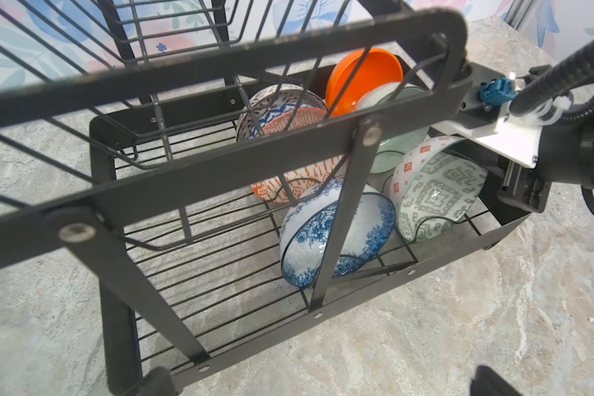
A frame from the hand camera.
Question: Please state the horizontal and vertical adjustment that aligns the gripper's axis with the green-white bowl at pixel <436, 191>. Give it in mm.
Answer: 138mm right and 58mm down

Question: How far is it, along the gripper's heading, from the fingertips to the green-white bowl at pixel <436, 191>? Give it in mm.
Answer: 264mm

